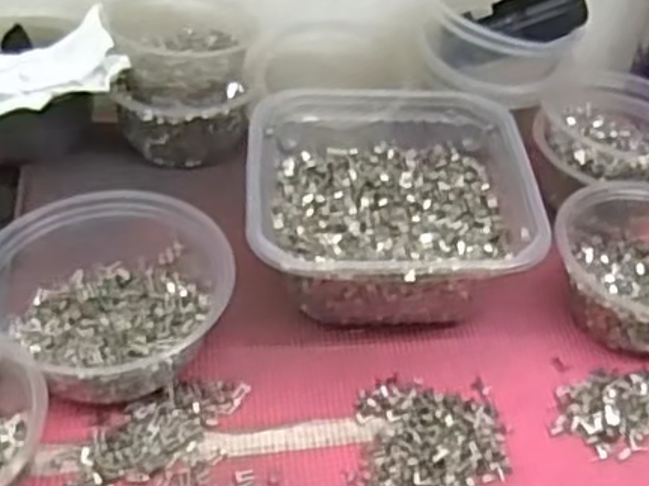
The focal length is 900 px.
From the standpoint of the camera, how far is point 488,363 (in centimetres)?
53.1

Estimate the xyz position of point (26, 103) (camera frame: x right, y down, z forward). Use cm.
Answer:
(-19.2, -9.1, 59.5)

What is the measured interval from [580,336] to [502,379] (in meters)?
0.060

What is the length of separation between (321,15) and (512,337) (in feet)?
0.974

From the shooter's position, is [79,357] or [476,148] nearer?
[79,357]

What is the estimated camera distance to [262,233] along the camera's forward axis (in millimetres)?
507

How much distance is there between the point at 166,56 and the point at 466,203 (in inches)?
9.09

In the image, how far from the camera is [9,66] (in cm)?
59.7

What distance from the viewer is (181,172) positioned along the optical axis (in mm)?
660

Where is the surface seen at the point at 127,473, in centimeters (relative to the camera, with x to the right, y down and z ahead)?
(-9.9, 11.6, 47.1)

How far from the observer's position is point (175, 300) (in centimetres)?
53.4

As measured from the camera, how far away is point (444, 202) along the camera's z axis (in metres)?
0.594

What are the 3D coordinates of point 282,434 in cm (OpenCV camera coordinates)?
(-2.2, 10.3, 49.3)

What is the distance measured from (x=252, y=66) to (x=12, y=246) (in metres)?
0.230

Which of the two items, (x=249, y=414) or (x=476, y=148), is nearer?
(x=249, y=414)

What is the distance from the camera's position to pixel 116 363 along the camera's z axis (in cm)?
47.7

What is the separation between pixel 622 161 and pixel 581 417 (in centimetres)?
17.2

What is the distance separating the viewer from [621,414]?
0.500 meters

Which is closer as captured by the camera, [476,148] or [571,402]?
[571,402]

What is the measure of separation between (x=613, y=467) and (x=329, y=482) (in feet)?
0.505

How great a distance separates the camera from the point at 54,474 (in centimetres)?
47.0
